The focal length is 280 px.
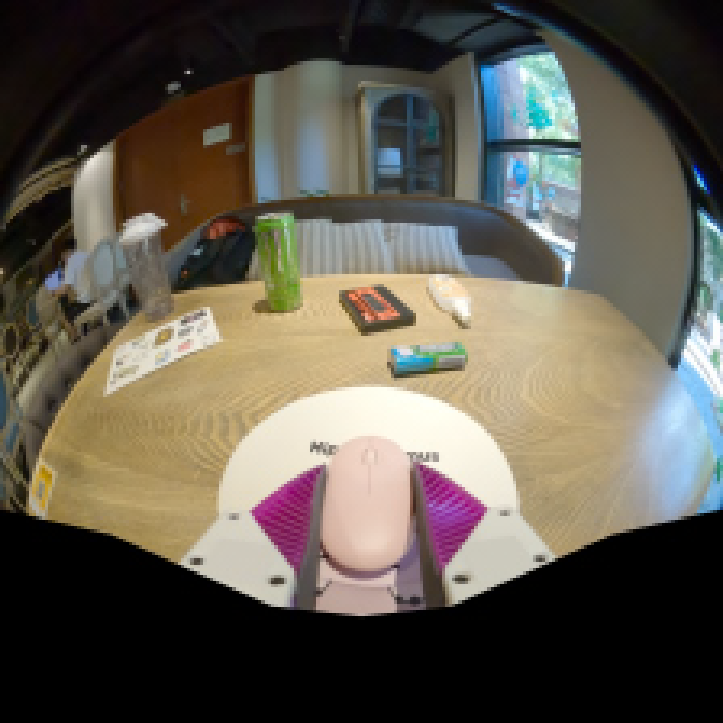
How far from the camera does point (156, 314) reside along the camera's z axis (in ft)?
1.423

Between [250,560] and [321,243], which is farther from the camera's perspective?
[321,243]

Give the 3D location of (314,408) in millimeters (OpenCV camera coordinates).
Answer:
(-44, 44, 257)

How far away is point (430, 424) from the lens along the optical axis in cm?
23.8

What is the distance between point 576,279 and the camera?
0.990 metres

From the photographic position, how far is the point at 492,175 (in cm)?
172.0

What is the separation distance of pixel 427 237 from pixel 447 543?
128.2 cm

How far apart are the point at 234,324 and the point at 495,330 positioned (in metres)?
0.388

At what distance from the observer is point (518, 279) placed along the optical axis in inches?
41.81

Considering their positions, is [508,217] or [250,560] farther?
[508,217]

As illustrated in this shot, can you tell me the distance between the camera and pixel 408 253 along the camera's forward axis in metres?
1.111

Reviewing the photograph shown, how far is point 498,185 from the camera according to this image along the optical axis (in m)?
1.713

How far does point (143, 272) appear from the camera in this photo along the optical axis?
378 millimetres

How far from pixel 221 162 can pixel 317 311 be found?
2983 mm

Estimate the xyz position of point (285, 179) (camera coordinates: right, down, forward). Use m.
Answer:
(-0.754, -1.793, 2.290)

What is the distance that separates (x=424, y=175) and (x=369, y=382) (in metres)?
2.760

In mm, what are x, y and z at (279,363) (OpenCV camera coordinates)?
(-97, 3, 320)

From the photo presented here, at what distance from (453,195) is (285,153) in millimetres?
1674

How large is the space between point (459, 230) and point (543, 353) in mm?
1204

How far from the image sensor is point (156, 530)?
145mm

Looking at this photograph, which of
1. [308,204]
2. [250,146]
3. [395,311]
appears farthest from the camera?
[250,146]

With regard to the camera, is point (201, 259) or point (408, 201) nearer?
point (201, 259)

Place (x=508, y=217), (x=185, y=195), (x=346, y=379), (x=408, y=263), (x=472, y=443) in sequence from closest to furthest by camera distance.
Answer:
(x=472, y=443) → (x=346, y=379) → (x=408, y=263) → (x=508, y=217) → (x=185, y=195)
